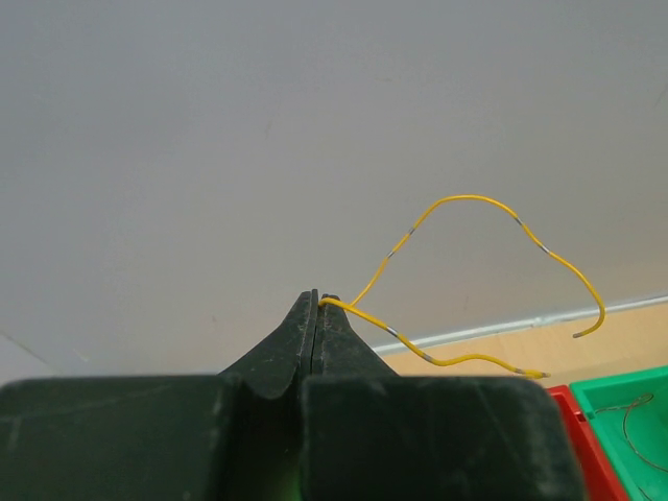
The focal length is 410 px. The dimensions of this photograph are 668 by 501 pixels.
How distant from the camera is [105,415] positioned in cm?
3.2

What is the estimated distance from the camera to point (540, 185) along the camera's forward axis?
0.375 meters

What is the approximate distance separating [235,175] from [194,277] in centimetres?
13.8

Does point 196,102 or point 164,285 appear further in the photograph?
point 164,285

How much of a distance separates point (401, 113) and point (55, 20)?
0.723ft

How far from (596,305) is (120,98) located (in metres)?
0.601

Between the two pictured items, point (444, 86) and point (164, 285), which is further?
point (164, 285)

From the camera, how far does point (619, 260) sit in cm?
48.3

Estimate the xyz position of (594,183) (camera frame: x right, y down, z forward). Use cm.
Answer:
(24.2, -6.9, 38.1)

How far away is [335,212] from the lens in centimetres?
36.9

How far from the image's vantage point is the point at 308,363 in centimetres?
8.4

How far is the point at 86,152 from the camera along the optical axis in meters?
0.293

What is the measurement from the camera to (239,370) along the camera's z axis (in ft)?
0.261

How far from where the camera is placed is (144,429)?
31 millimetres

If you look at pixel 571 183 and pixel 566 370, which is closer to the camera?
pixel 571 183

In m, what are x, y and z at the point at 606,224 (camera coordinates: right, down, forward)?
(0.286, -0.033, 0.429)

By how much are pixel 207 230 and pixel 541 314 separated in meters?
0.453
